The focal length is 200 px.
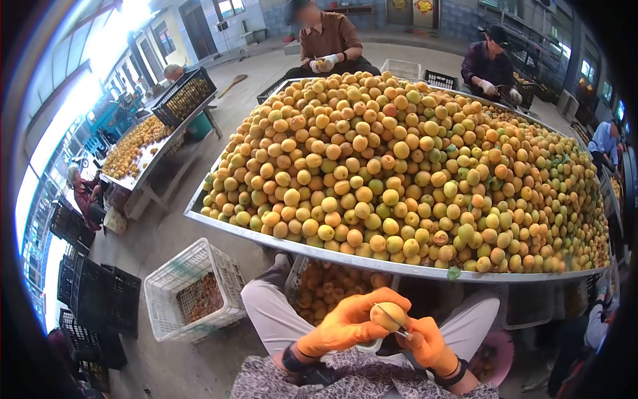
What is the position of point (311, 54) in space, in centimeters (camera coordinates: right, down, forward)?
(-11.6, -107.5, 123.3)

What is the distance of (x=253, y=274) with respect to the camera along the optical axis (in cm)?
93.3

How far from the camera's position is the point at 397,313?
0.656 feet

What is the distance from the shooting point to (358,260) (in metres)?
0.467

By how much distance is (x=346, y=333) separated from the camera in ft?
0.688

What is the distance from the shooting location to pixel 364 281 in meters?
0.689

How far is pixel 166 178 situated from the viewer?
132.2 centimetres

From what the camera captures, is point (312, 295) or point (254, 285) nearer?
point (254, 285)

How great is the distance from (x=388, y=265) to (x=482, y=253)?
26.9cm

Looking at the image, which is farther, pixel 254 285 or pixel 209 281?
pixel 209 281

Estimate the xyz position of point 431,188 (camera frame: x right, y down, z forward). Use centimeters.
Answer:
(30.3, -3.1, 54.0)

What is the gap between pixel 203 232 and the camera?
3.454 feet

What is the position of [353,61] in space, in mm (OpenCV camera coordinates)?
(184, -948, 1167)

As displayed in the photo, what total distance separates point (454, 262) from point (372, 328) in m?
0.398

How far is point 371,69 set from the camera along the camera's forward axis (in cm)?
106.7

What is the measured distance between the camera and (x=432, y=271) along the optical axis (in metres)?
0.423

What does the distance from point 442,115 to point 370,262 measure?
48.7 centimetres

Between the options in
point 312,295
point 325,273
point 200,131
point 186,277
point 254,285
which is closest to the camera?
point 254,285

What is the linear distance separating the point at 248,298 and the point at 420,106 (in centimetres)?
77.2

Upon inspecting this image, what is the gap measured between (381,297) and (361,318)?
0.122 ft

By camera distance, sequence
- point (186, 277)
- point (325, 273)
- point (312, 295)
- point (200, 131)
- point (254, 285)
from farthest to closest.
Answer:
point (200, 131) > point (186, 277) > point (325, 273) > point (312, 295) > point (254, 285)

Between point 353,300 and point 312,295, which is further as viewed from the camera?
point 312,295

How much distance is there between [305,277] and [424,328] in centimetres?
52.2
